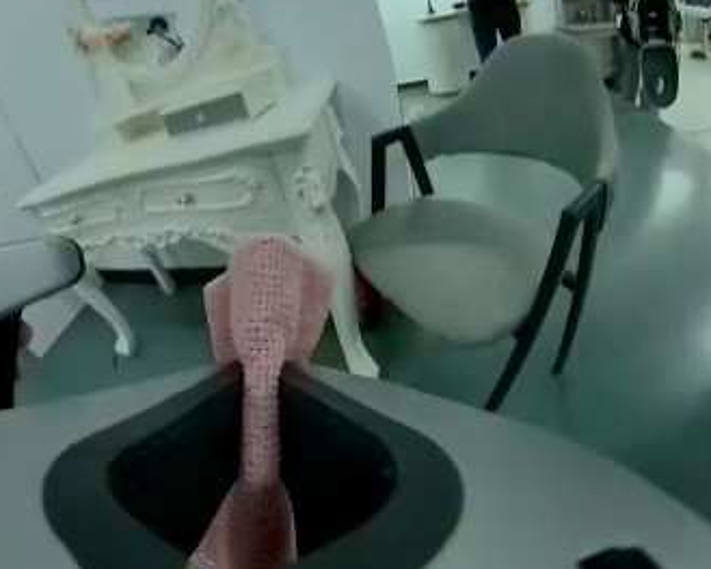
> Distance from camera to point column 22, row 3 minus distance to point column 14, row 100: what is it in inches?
-10.5
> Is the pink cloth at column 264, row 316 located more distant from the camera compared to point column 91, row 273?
no
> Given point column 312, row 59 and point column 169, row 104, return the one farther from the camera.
point column 312, row 59
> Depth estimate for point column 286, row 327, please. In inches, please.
4.2
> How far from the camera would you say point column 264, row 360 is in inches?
4.0
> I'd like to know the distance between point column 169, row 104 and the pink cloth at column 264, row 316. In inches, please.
29.2
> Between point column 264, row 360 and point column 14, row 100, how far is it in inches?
67.8
